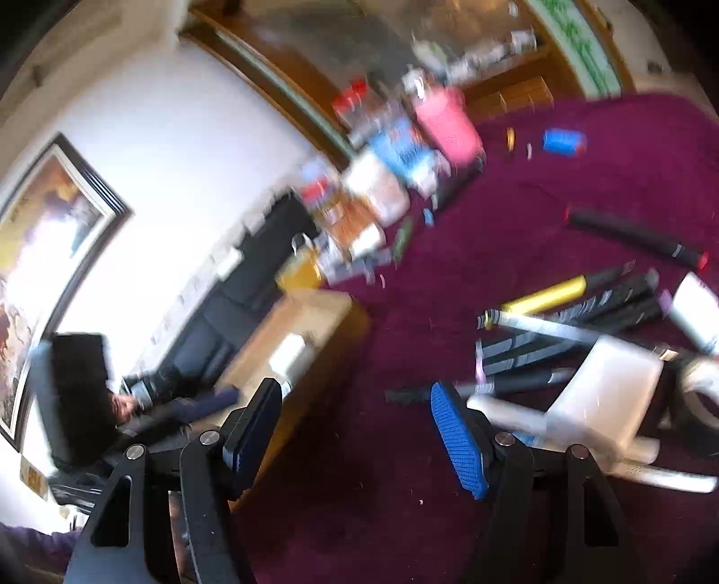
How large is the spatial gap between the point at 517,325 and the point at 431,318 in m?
0.096

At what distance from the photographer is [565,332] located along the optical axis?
130 mm

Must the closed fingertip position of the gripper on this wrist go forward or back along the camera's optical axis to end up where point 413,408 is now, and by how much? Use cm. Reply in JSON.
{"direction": "forward", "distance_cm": 6.4}

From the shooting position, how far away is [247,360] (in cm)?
43.0

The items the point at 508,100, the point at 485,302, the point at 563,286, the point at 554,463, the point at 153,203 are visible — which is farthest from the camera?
the point at 153,203

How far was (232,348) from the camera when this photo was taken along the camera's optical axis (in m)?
1.260

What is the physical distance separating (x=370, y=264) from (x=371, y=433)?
0.250m

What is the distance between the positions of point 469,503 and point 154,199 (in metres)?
1.847

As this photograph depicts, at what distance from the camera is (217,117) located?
1363 millimetres

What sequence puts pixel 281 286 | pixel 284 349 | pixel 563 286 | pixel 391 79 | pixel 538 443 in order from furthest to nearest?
pixel 391 79 > pixel 281 286 > pixel 284 349 > pixel 563 286 > pixel 538 443

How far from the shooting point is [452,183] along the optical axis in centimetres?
37.6

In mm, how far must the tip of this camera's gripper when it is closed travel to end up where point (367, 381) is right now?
123

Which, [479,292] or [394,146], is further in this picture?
[394,146]

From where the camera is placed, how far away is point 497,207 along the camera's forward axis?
278 millimetres

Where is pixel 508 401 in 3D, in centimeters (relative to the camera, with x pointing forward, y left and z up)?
(14.3, -9.4, -5.6)

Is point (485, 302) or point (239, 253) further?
point (239, 253)

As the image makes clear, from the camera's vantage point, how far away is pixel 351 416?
0.754 ft

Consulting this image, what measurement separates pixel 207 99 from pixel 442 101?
6.109ft

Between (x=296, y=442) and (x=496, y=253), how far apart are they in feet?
0.890

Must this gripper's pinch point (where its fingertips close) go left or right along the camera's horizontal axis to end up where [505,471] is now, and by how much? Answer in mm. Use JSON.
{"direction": "right", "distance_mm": 41}

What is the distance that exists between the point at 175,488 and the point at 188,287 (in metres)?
1.634

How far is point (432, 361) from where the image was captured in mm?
212

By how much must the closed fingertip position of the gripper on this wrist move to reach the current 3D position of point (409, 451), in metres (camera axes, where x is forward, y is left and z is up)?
(0.041, -0.036, -0.061)

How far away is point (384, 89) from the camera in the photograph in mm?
1144

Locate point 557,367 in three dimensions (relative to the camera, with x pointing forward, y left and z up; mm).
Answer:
(130, -120, -34)

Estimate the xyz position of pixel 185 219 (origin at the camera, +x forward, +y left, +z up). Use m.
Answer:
(1.357, 1.006, 0.540)

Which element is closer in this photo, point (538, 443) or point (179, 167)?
point (538, 443)
